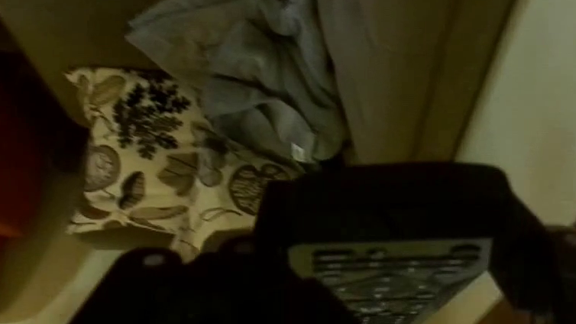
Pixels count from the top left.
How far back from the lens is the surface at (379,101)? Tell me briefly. Depth: 80.0 centimeters.
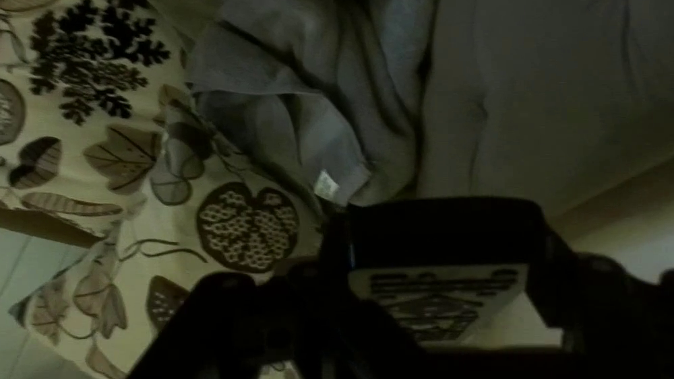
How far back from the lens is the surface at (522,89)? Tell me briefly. Depth: 35.3 centimeters.
